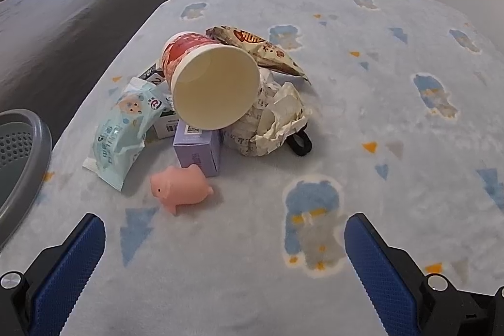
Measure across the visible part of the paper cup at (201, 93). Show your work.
Physical span ≈ 6.8 cm
Edge pixels: (190, 125), (220, 43)
Span in the image = √((220 - 190)² + (125 - 43)²) = 87 px
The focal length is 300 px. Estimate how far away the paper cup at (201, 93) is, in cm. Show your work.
Depth = focal length × physical span / span in the image = 300 × 6.8 / 87 = 23.4 cm
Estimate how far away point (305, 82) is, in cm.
34.8
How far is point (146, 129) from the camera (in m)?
0.28
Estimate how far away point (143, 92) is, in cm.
29.0
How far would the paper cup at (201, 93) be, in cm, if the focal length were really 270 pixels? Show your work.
Depth = focal length × physical span / span in the image = 270 × 6.8 / 87 = 21.1 cm
